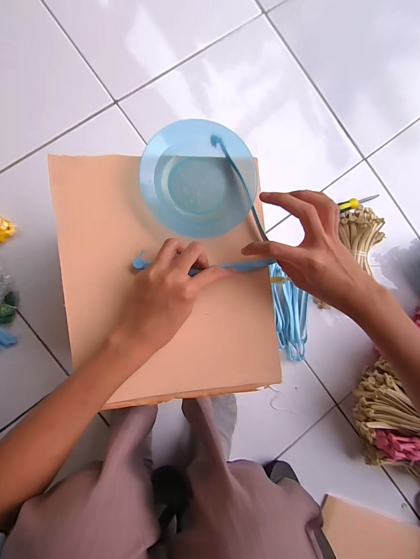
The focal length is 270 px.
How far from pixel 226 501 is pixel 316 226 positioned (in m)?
0.254

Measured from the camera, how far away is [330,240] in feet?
0.934

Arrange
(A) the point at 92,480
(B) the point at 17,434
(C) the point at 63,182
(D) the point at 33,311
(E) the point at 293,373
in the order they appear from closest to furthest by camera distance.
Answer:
1. (A) the point at 92,480
2. (B) the point at 17,434
3. (C) the point at 63,182
4. (D) the point at 33,311
5. (E) the point at 293,373

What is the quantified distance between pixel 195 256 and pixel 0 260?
0.383 meters

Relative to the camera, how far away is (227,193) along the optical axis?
0.332 meters

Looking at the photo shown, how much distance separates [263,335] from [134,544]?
222 mm

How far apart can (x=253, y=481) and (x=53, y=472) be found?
0.618 ft

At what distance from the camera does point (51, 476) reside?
9.85 inches

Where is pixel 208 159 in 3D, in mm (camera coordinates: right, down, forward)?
(-2, -145, 332)

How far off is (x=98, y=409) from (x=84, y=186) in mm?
239

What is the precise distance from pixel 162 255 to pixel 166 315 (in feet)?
0.205

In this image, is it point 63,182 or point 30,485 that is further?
point 63,182

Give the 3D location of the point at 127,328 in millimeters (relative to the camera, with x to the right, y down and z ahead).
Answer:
(-84, 50, 273)

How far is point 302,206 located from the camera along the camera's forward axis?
10.10 inches

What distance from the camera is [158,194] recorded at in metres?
0.308

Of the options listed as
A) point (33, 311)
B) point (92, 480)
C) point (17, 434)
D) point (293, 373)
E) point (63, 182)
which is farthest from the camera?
point (293, 373)

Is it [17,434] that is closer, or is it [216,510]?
[216,510]

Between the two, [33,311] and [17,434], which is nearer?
[17,434]

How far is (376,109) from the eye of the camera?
1.630m

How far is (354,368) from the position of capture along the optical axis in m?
0.594

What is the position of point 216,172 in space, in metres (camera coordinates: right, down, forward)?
(0.007, -0.130, 0.334)

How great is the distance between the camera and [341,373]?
0.607 metres

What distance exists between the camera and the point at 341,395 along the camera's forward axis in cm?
60.5
